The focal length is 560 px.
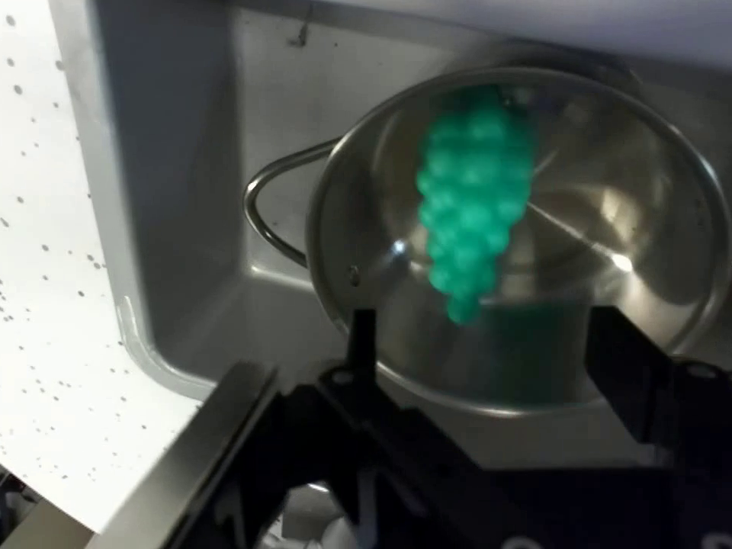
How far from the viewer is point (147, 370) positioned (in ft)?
0.835

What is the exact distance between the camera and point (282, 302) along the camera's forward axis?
10.87 inches

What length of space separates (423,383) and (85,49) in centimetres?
16.1

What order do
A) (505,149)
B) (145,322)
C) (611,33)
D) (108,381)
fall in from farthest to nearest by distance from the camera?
(108,381) > (145,322) > (505,149) > (611,33)

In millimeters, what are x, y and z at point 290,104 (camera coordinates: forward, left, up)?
(206, 27, 62)

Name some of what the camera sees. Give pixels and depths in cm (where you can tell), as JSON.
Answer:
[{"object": "green fruit toy", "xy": [473, 203], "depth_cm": 18.1}, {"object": "silver pot", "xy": [672, 152]}]

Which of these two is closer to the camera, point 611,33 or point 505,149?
point 611,33

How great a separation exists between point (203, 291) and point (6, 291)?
8.6 cm

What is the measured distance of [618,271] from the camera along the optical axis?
194mm

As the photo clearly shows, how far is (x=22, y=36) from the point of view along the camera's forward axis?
0.179 m

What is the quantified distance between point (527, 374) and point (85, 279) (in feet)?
0.601

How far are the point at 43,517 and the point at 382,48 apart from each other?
192.1 centimetres

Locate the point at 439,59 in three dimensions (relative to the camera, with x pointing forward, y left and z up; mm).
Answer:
(177, -23, 68)

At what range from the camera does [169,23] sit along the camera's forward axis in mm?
179

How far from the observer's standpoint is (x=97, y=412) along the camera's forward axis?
29.5 cm

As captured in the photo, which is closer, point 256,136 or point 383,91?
point 383,91

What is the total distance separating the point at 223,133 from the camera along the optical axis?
22.0cm

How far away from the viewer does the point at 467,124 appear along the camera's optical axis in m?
0.173
